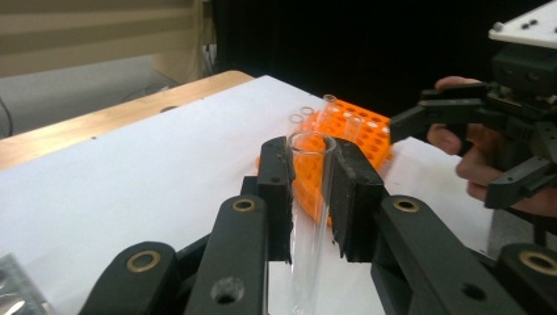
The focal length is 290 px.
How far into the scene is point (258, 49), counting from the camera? 1.482 m
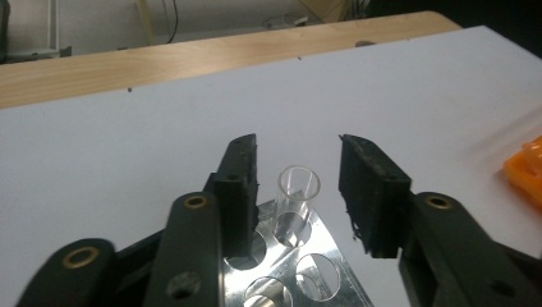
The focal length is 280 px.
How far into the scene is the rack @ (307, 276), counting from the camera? 0.114 m
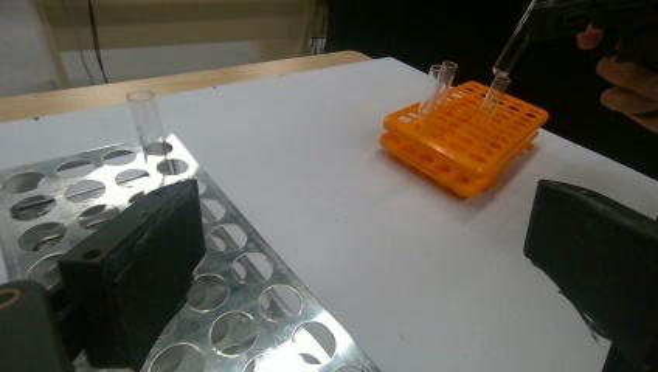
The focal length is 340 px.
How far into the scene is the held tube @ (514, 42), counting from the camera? 0.277 m
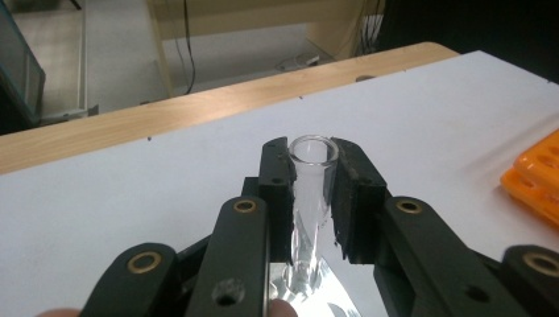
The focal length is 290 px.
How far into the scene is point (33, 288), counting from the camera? 0.198 m
